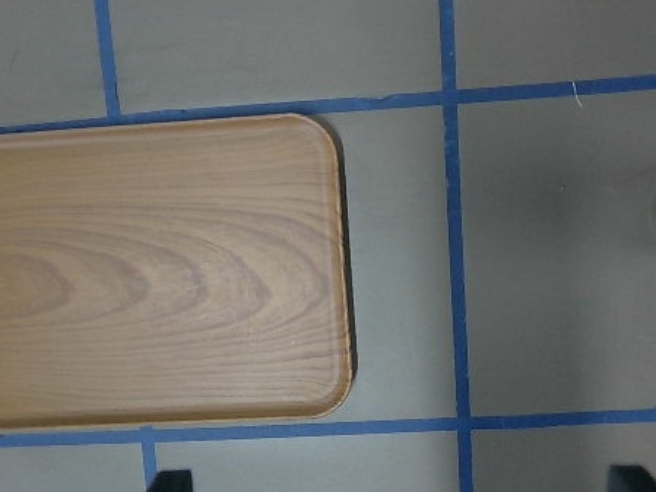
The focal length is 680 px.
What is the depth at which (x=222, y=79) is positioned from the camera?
0.49 m

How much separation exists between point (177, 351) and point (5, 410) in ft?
0.49

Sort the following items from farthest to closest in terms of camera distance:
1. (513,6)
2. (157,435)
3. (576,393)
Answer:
1. (157,435)
2. (576,393)
3. (513,6)

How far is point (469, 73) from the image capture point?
1.549 feet

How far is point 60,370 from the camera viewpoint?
527mm

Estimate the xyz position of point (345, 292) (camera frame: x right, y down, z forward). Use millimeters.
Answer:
(13, 34, 495)

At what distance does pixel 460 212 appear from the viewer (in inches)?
19.13

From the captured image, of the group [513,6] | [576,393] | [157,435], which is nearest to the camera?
[513,6]

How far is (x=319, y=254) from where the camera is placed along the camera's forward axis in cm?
49.6

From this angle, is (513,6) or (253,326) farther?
(253,326)

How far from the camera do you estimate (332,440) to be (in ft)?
1.70

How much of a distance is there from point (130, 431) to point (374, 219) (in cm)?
25.1

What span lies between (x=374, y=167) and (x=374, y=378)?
158 millimetres

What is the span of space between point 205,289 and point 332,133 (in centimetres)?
15.0

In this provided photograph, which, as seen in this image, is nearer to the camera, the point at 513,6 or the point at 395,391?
the point at 513,6

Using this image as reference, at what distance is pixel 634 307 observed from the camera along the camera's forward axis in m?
0.48

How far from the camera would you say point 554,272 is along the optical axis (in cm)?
48.6

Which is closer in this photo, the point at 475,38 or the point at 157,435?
the point at 475,38

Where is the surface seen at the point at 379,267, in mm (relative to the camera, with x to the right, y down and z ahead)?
(38, 16, 496)

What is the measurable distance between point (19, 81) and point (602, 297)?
454 millimetres

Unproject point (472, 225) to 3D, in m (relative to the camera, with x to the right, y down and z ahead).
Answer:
(0.105, -0.015, 0.486)

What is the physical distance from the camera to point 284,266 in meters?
0.50

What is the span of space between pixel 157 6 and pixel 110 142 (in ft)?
0.34
